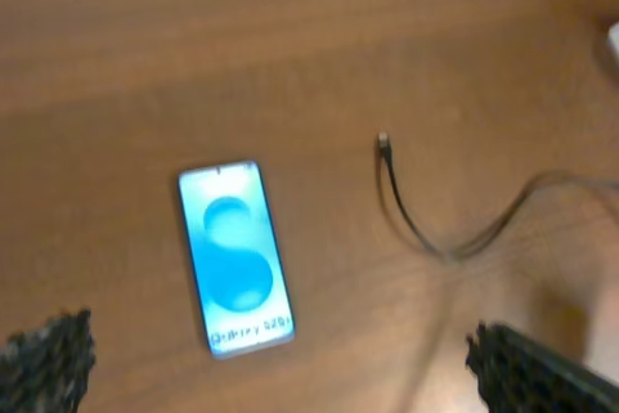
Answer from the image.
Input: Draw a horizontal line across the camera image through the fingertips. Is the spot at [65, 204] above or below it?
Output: In the camera image, the spot at [65, 204] is above the fingertips.
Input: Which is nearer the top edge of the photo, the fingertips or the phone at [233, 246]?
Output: The phone at [233, 246] is nearer the top of the photo than the fingertips.
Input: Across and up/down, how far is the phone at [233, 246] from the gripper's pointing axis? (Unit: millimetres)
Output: Go 50 mm left and 131 mm down.
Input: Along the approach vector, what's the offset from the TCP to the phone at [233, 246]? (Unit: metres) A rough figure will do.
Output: Estimated 0.24 m.
